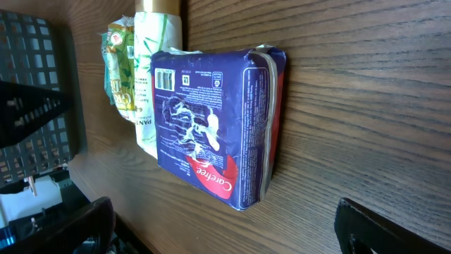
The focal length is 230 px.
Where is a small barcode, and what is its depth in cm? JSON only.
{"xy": [165, 78], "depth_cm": 20.6}
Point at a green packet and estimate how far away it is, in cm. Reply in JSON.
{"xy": [120, 61], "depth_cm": 28.7}
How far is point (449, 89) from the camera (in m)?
0.13
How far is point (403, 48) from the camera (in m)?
0.14
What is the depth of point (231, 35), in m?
0.22
